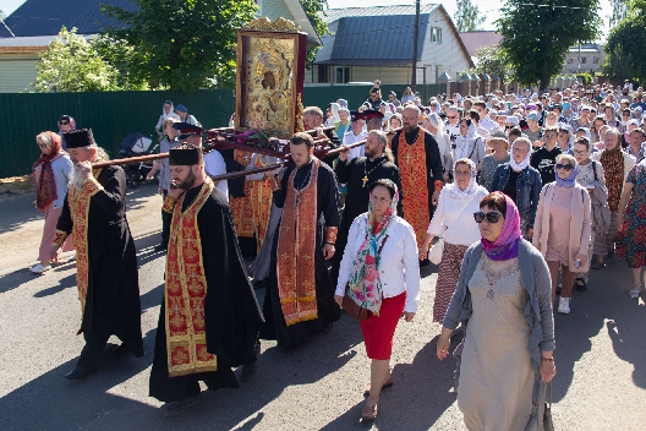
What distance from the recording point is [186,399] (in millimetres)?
4853

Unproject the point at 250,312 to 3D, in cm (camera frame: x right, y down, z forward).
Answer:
(-55, 75, 486)

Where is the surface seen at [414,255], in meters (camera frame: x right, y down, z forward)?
(0.68, 0.29, 4.55)

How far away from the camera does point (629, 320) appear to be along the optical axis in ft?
21.6

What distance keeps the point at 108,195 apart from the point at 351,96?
2380 cm

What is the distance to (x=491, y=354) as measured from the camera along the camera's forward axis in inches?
147

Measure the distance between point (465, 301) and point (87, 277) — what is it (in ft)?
10.5

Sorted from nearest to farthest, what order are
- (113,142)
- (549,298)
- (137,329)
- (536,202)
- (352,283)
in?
(549,298), (352,283), (137,329), (536,202), (113,142)

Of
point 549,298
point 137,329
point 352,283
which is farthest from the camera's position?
point 137,329

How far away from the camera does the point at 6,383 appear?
5.35m

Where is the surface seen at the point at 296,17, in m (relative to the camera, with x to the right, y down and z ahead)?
(-1.31, -9.91, 30.73)

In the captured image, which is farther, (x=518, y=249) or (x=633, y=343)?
(x=633, y=343)

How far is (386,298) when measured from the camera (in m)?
4.55

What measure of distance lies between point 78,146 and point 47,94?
33.7ft

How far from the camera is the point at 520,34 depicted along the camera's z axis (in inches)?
1437

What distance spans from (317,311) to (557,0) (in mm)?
35717

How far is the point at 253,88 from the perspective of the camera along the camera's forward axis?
6.42 m

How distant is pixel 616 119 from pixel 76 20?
26146 millimetres

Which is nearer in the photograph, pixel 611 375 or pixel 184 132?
pixel 611 375

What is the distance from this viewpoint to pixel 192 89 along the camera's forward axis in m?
16.6

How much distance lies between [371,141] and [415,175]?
182 cm

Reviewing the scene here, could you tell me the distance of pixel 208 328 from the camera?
468 cm
